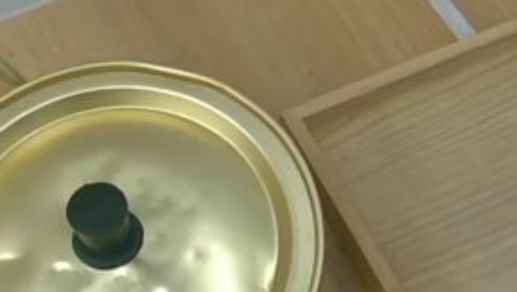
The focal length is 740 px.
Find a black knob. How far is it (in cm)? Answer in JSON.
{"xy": [106, 237], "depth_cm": 26.9}
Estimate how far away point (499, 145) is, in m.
0.388
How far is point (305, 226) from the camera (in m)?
0.298
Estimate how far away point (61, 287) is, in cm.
28.6
